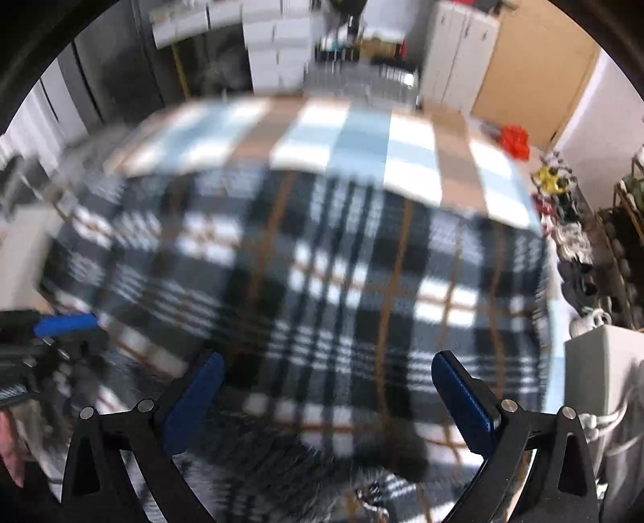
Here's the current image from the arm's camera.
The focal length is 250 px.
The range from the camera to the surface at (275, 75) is 91.9cm.
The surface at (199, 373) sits 8.3cm from the camera.
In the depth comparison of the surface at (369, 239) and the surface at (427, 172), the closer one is the surface at (369, 239).
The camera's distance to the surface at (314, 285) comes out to 17.3cm.
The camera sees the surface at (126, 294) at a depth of 17.0cm.
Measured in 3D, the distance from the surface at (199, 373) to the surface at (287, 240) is 12.2cm.
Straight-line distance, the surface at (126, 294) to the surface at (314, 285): 17.5cm.
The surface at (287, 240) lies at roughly 18.3cm from the camera.
